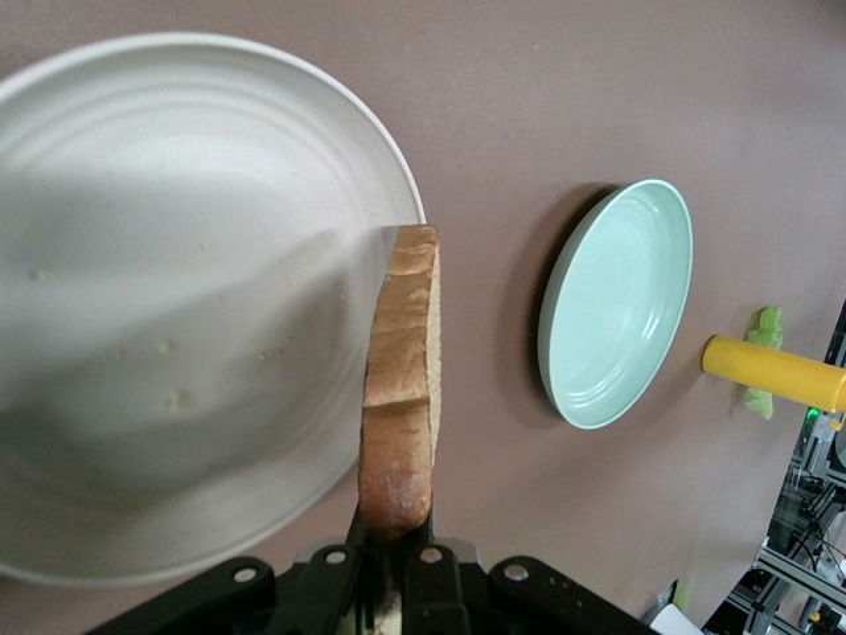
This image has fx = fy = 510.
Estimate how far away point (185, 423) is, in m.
0.211
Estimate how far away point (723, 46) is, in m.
0.440
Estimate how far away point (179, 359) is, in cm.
20.2
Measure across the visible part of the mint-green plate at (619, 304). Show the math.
Real size ≈ 19.4 cm
Edges: (572, 424), (654, 180)
Size in pixels = √((654 - 572)² + (424 - 180)²) = 257 px
